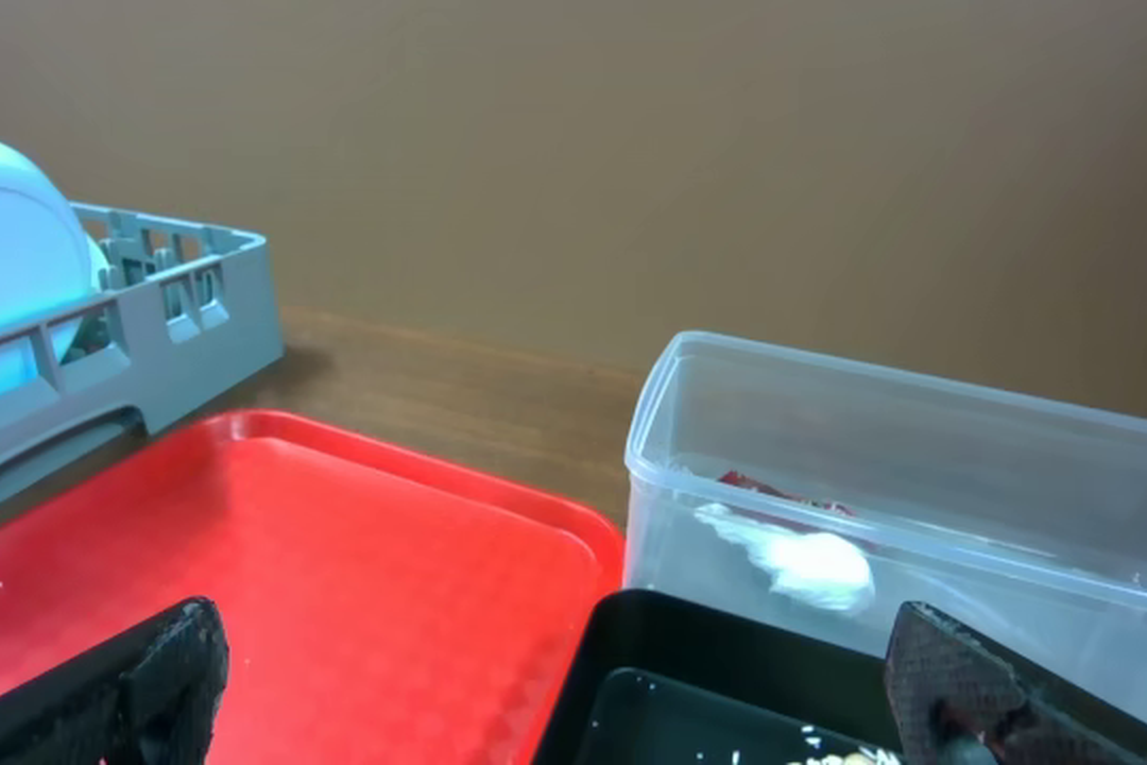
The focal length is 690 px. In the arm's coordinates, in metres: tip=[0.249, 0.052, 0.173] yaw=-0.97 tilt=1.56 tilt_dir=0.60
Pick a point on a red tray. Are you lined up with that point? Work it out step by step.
Red tray: at (404, 576)
Spot straight below the gripper: below the image
Gap right in the image ≈ -0.064 m
Gap up in the image ≈ 0.213 m
Image right, in the arm's axes = (cos(yaw), sin(yaw)) = (cos(-0.97), sin(-0.97)) = (0.565, -0.825)
Image up, in the arm's axes = (-sin(yaw), cos(yaw)) = (0.825, 0.565)
Move = gap right · image right + gap up · image up = -0.064 · (0.565, -0.825) + 0.213 · (0.825, 0.565) = (0.140, 0.173) m
Goal = tip + move = (0.249, 0.052) + (0.140, 0.173) = (0.389, 0.225) m
Distance to move = √(0.140² + 0.173²) = 0.223 m
Lined up (within 0.02 m)? 0.223 ≥ 0.02, so no
